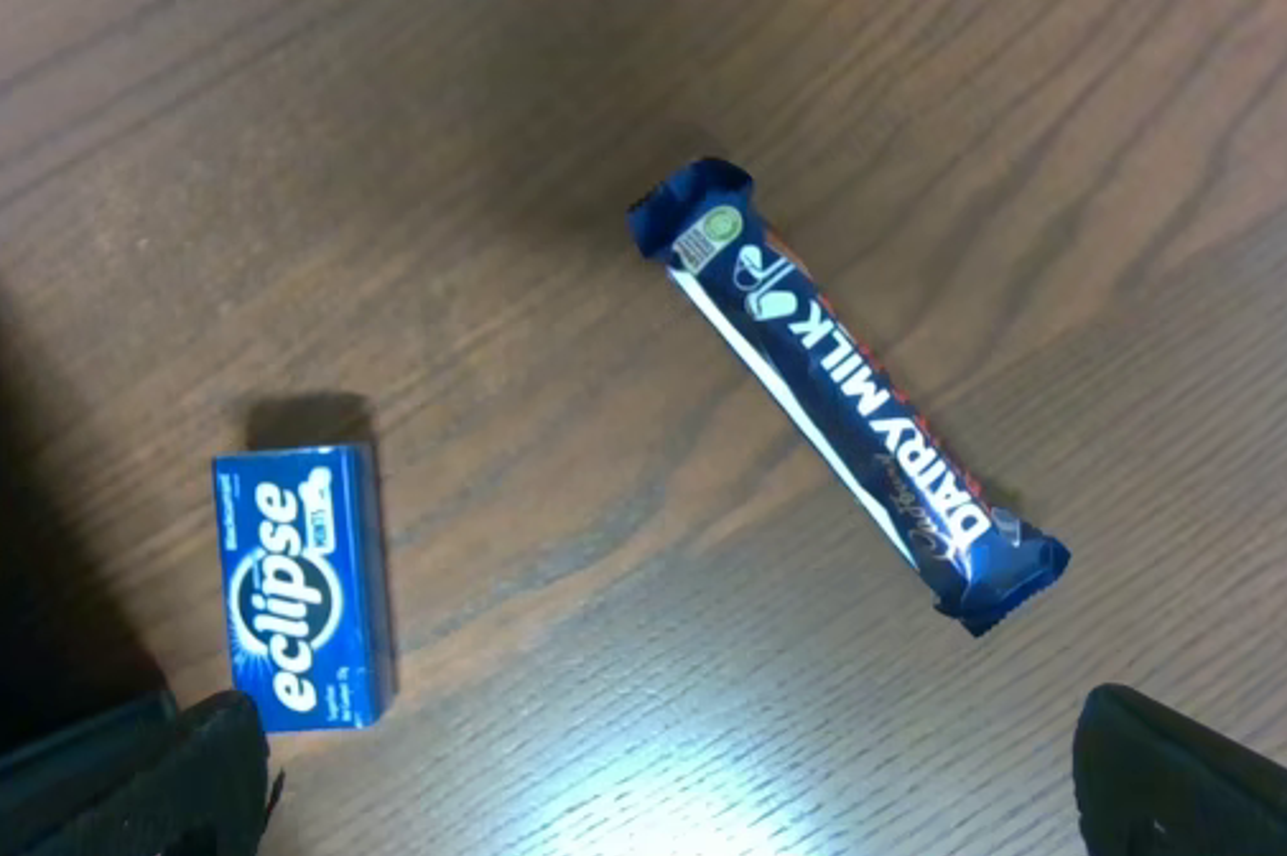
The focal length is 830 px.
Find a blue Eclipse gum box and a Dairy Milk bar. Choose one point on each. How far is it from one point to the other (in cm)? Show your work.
Blue Eclipse gum box: pixel (307, 589), depth ~ 22.2 cm
Dairy Milk bar: pixel (852, 396), depth ~ 20.9 cm
Offset in the image plane ~ 15.3 cm
Depth offset = 22.2 - 20.9 = 1.3 cm
Straight-line distance = sqrt(offset in the image plane**2 + depth offset**2) = sqrt(15.3**2 + 1.3**2) = 15.4 cm
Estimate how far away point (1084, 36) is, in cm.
23.5
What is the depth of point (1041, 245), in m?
0.236
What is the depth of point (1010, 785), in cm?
23.8
